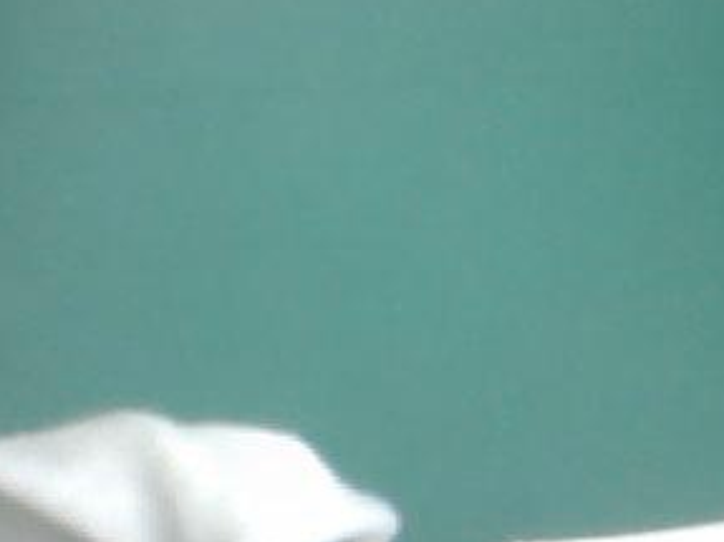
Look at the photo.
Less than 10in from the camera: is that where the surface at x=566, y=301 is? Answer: no
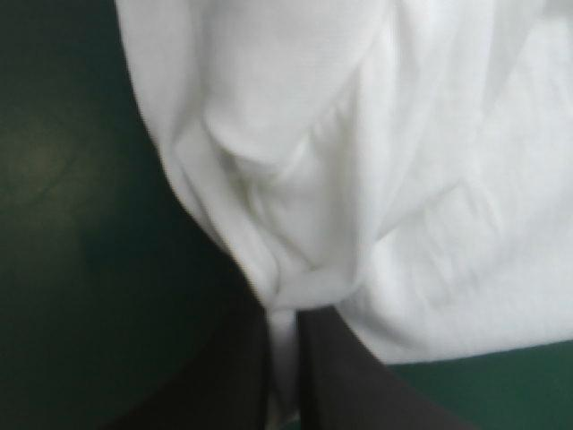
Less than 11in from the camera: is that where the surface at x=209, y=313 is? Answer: yes
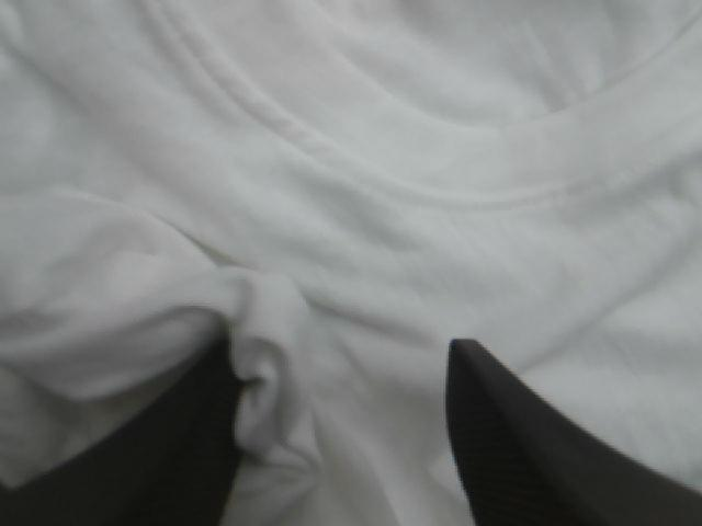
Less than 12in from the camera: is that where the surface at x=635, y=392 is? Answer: yes
